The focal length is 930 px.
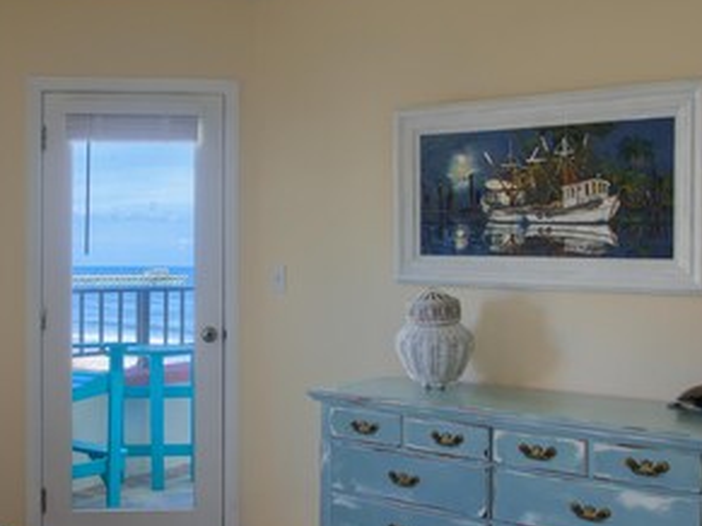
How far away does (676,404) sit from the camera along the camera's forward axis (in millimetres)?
2857

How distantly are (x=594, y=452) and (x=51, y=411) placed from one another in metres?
2.27

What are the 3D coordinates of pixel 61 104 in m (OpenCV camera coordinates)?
(-1.22, -0.67, 3.80)

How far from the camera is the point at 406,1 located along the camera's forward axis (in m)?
3.59

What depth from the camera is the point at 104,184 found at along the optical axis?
3.84 meters

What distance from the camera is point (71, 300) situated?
3837mm

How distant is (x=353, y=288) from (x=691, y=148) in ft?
4.42

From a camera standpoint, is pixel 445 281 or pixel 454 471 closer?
pixel 454 471

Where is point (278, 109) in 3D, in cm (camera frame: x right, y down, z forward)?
(-31, -65, 391)

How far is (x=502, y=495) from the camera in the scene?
9.18 feet

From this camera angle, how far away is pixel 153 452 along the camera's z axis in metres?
3.94

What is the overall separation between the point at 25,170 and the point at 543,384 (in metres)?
2.24

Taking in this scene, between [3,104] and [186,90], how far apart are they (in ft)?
2.56

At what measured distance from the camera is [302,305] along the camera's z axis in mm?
3852

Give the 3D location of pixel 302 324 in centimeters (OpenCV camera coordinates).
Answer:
(-21, 25, 385)

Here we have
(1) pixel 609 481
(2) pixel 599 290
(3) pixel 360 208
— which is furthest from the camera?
(3) pixel 360 208

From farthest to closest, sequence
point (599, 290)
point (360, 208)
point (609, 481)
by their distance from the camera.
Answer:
1. point (360, 208)
2. point (599, 290)
3. point (609, 481)

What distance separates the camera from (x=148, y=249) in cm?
388

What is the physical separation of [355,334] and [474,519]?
1.05m

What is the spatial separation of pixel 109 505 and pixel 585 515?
212 cm

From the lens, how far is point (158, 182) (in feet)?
12.7

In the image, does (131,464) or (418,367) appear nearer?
(418,367)

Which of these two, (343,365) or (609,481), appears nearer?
(609,481)
